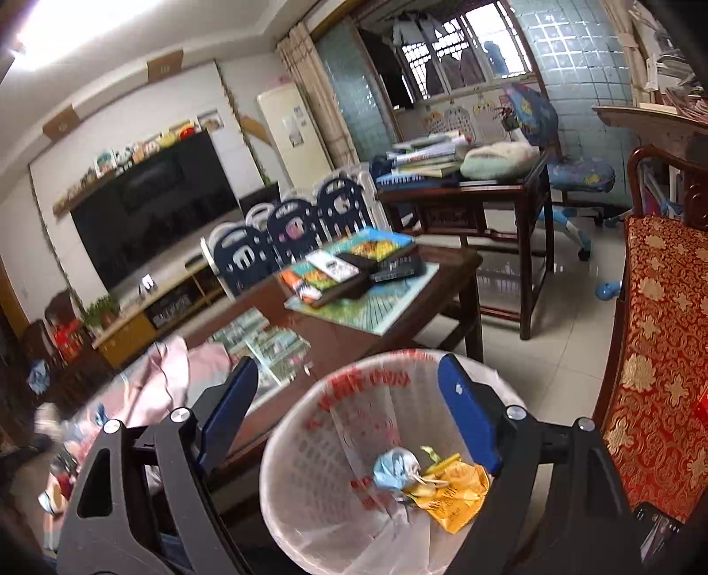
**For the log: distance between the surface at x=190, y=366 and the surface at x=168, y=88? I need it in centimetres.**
It comes to 305.4 centimeters.

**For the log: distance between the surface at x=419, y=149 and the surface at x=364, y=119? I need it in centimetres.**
It comes to 204.8 centimeters.

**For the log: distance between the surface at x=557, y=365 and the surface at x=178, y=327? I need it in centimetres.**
It comes to 263.6 centimeters.

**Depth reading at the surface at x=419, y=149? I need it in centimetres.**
It's roughly 81.2 centimeters from the lens.

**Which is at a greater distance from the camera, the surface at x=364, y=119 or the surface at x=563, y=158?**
The surface at x=364, y=119 is more distant.

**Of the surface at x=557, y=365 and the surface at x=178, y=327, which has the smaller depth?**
That's the surface at x=557, y=365.

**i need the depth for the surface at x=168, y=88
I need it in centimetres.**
179.1 centimeters.

